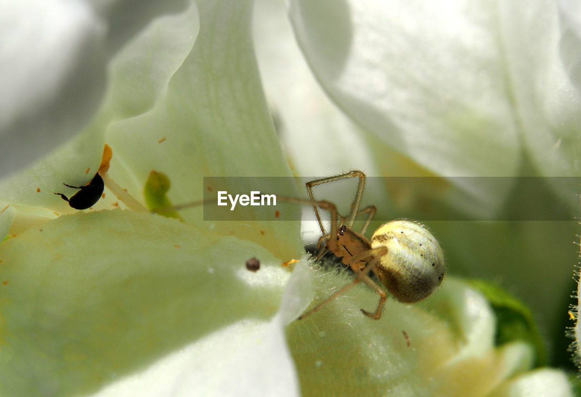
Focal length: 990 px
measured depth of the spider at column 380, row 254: 0.048 metres
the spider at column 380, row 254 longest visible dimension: 0.014 metres
